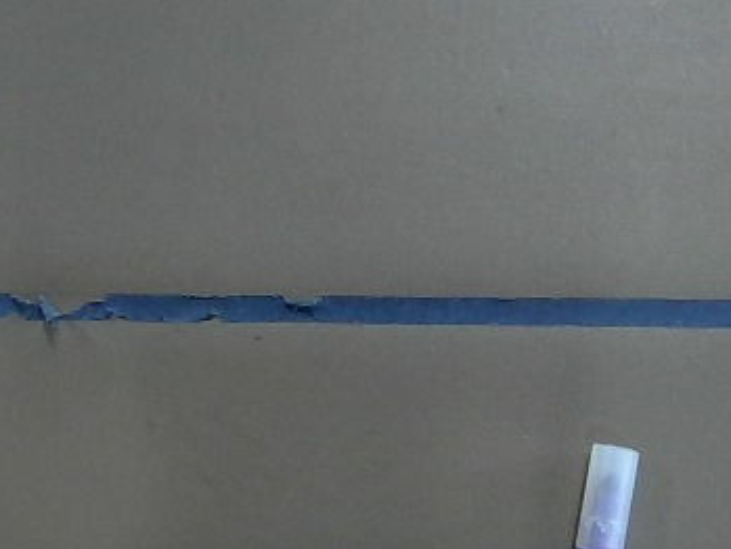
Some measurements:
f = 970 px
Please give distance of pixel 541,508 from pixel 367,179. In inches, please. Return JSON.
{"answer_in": 5}

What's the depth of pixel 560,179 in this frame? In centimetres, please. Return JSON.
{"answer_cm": 35}

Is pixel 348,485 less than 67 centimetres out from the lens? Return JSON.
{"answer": true}

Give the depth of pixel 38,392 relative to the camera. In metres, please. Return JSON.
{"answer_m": 0.35}

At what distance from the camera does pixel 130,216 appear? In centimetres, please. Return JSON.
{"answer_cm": 36}

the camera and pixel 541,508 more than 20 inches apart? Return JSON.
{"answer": false}

